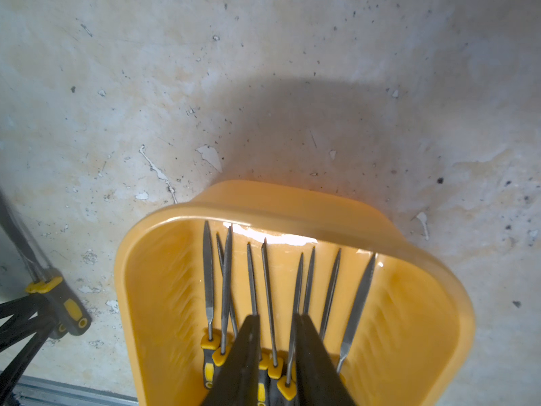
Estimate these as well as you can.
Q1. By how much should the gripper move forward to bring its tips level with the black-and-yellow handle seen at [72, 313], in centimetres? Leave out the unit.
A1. 8.5

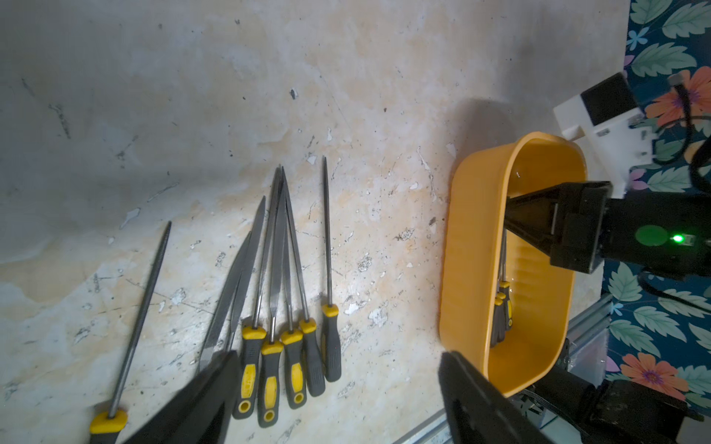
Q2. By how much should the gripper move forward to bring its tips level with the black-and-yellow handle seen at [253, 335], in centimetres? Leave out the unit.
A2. 6.5

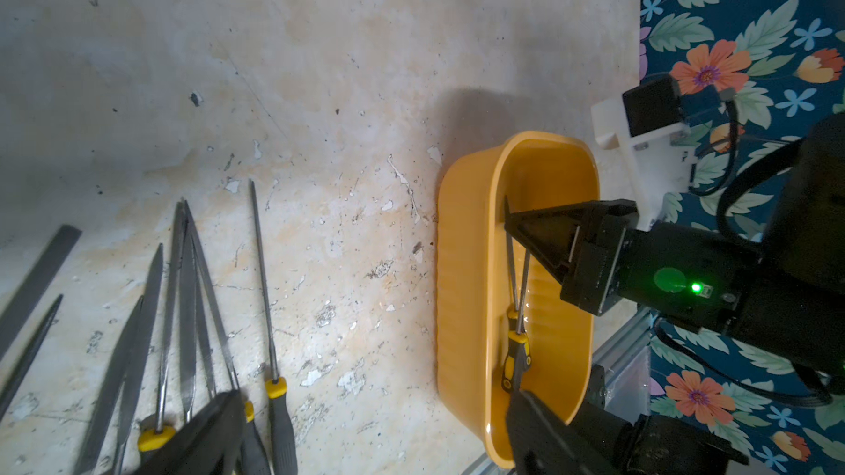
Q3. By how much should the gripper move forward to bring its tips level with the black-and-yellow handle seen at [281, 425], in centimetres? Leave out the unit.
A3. 5.9

